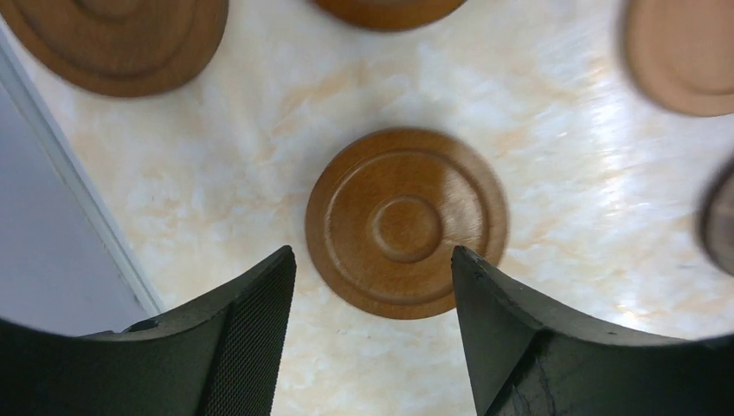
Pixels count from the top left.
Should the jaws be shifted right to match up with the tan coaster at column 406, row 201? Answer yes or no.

Yes

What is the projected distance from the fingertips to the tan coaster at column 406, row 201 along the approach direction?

0.05 m

